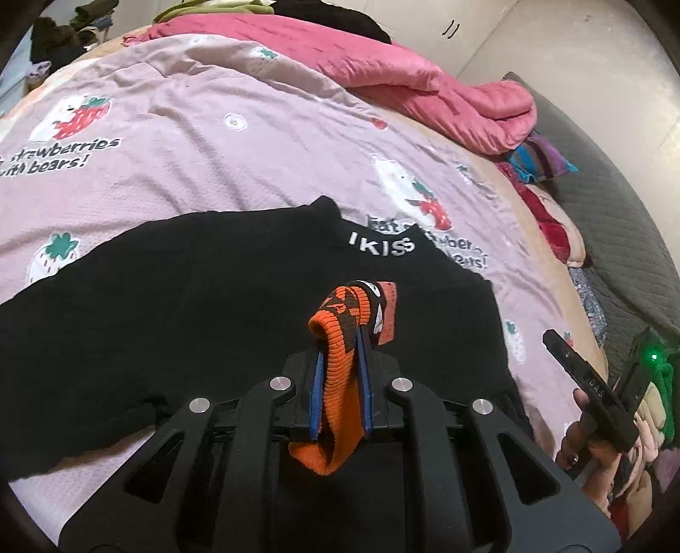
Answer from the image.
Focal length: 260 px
What's the camera depth reading for pixel <543, 264> in cm?
Answer:
64.2
Guess how far pixel <200, 455> is from the lens. I need it in cm.
Answer:
4.5
How far into the scene is pixel <534, 174>, counting from the camera in cm?
Answer:
100.2
What's the z-distance of pixel <226, 70> from the camera in cm?
Answer:
32.8
Could you check if pixel <132, 356> is closer to the camera than 4.9 centimetres?
Answer:
No
Do you think pixel <362, 453> or pixel <359, 135> is closer to the camera?
Answer:
pixel <362, 453>
